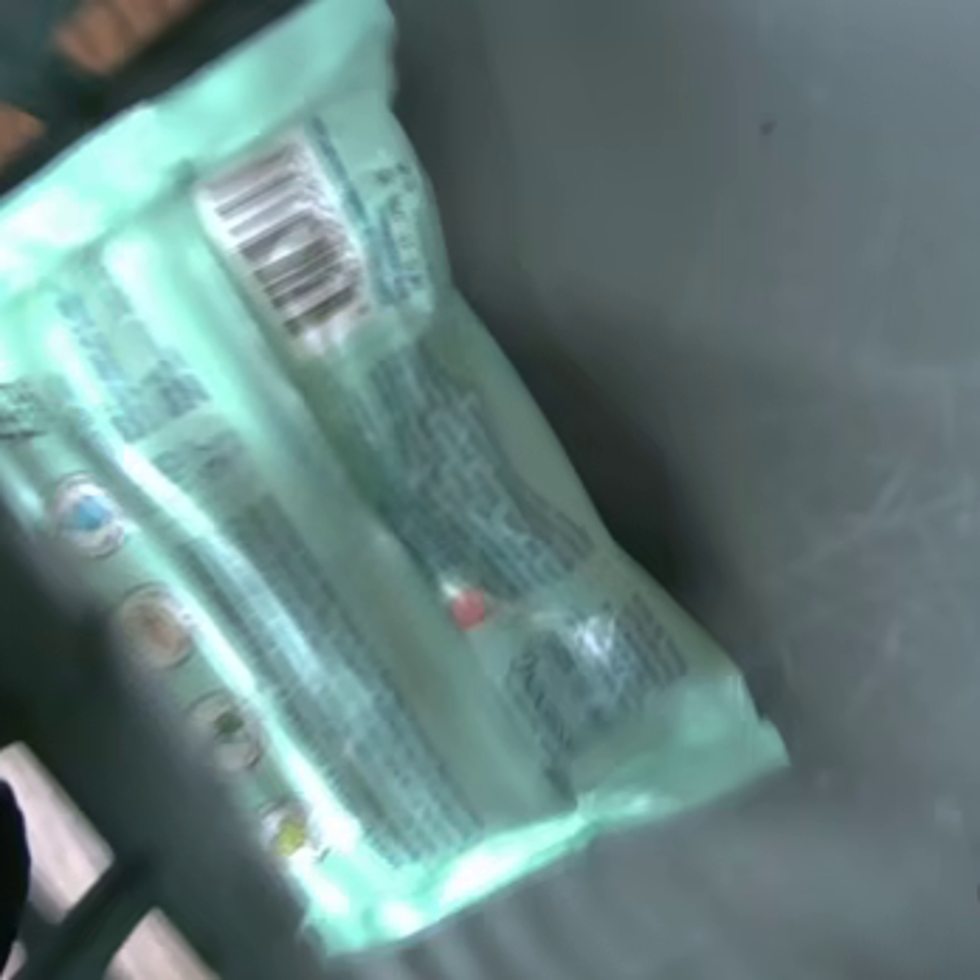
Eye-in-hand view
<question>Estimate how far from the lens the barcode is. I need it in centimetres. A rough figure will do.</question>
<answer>Approx. 12 cm.</answer>
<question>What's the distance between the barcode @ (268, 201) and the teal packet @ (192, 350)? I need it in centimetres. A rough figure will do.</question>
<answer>Approx. 2 cm.</answer>
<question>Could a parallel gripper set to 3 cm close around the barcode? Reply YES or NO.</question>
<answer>YES.</answer>
